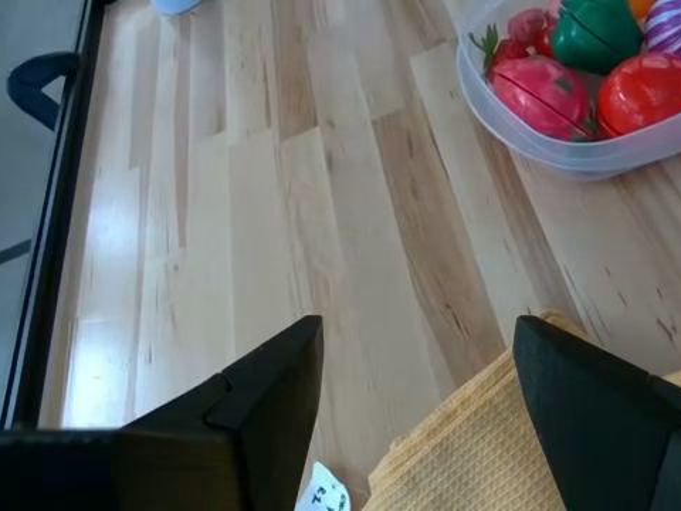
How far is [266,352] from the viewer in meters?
0.084

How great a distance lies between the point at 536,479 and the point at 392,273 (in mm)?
155

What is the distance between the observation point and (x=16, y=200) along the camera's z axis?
2.217m

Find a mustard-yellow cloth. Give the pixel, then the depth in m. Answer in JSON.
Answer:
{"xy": [488, 443], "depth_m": 0.204}

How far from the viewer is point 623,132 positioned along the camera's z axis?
24.8 centimetres

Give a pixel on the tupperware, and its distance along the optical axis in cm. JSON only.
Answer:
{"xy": [596, 154], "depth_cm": 24.6}

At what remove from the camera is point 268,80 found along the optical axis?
45.5 cm

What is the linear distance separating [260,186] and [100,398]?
0.208 metres

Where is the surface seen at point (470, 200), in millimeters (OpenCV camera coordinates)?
(89, -37, 308)

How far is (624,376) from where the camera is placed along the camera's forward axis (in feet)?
0.228

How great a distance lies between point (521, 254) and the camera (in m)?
0.277

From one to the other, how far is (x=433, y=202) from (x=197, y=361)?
20.7cm

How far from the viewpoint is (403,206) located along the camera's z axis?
1.078 ft

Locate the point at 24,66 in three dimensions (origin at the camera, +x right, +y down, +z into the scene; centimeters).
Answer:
(-36.6, -22.1, 57.3)

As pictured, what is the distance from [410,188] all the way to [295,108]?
0.152m

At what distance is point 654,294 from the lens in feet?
0.772

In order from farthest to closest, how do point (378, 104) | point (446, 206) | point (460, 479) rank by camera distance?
point (378, 104) → point (446, 206) → point (460, 479)

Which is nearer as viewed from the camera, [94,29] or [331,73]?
[331,73]
